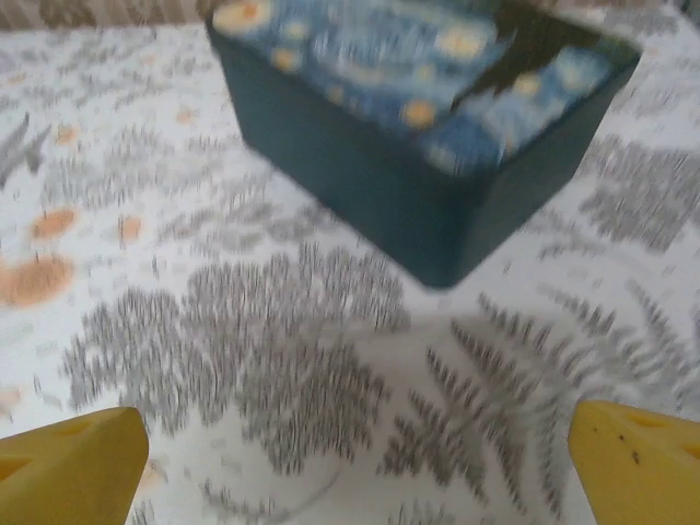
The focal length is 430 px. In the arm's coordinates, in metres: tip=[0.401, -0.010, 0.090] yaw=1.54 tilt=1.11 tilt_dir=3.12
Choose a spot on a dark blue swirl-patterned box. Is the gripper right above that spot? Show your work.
Dark blue swirl-patterned box: pixel (433, 120)
Spot straight below the gripper: (364, 492)
Error right in the picture ~ 0.030 m
Error up in the picture ~ 0.108 m
Picture right, in the arm's axes = (cos(yaw), sin(yaw)) = (cos(1.54), sin(1.54)) = (0.031, 1.000)
Picture up, in the arm's axes = (-sin(yaw), cos(yaw)) = (-1.000, 0.031)
Move = error right * picture right + error up * picture up = 0.030 * (0.031, 1.000) + 0.108 * (-1.000, 0.031) = (-0.107, 0.033) m
New position = tip + move = (0.401, -0.010) + (-0.107, 0.033) = (0.294, 0.023) m
Length of the move = sqrt((-0.107)**2 + 0.033**2) = 0.112 m
Lined up (within 0.02 m)? 0.112 >= 0.02, so no
